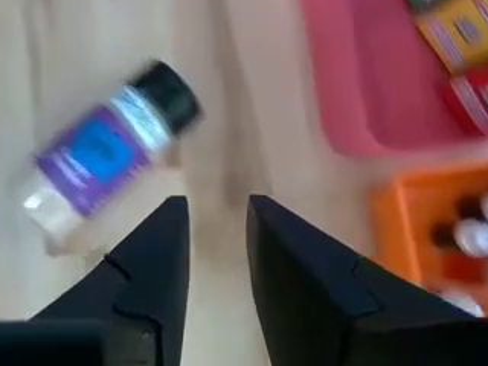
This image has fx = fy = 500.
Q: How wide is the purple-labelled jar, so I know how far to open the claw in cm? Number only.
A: 4.3
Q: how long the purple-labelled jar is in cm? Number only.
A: 11.0
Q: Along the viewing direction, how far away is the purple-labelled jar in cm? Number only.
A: 26.4
